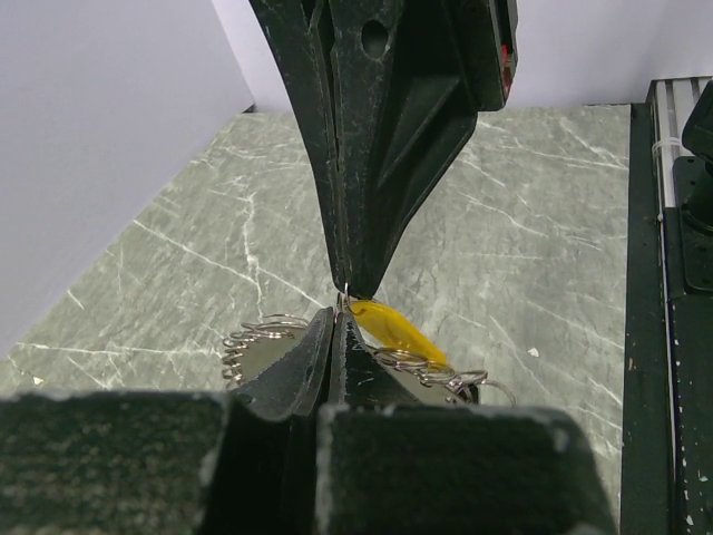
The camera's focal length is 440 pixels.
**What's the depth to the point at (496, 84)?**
5.8 in.

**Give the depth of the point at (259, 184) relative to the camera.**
27.4 in.

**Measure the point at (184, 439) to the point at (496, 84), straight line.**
5.9 in.

